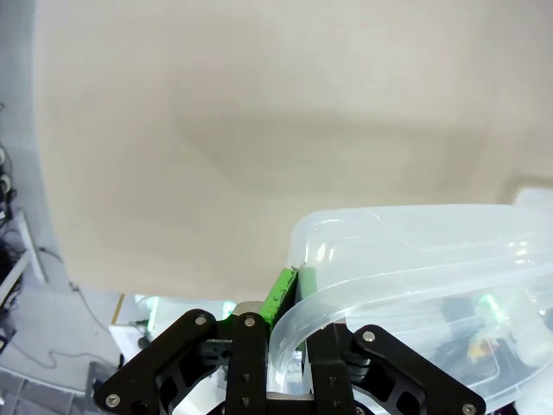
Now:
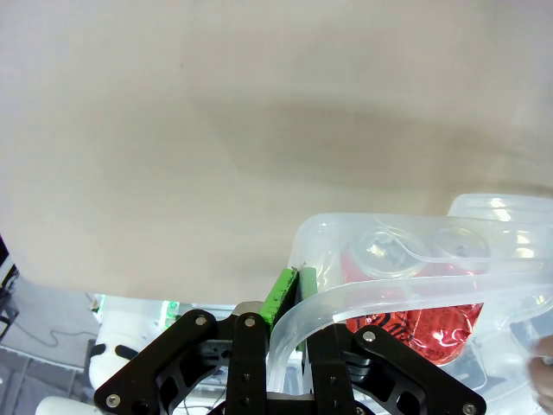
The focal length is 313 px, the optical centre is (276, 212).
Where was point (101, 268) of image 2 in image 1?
[187, 266]
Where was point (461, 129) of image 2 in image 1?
[527, 132]
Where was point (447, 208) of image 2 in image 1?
[510, 201]
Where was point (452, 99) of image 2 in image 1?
[523, 108]
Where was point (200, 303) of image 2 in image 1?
hidden
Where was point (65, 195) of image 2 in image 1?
[165, 177]
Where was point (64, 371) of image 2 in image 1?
[61, 394]
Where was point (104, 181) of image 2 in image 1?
[222, 162]
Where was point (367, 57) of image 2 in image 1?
[474, 68]
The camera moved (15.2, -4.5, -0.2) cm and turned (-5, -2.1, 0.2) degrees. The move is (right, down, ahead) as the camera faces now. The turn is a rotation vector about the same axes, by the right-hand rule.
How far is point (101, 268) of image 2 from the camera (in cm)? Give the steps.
In image 1: (187, 266)
Lens distortion: too large to triangulate
Estimated depth ≈ 39.6 cm
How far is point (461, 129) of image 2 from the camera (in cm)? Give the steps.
In image 1: (527, 132)
Lens distortion: too large to triangulate
Estimated depth ≈ 30.7 cm
